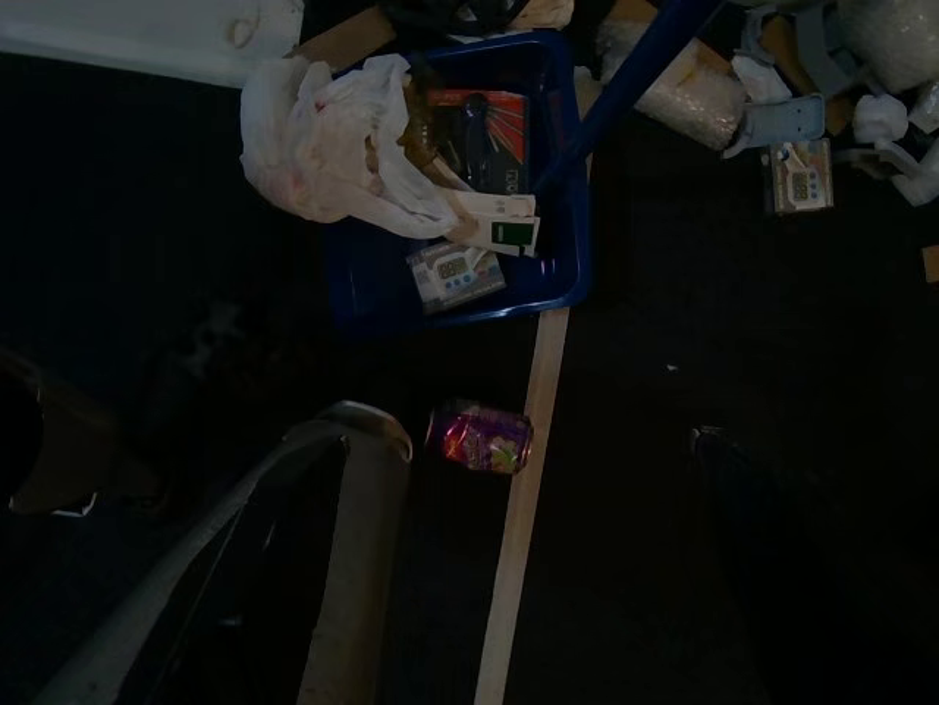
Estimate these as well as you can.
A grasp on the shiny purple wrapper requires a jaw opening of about 64 mm.
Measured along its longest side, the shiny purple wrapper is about 103 mm.
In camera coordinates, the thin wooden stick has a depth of 638 mm.
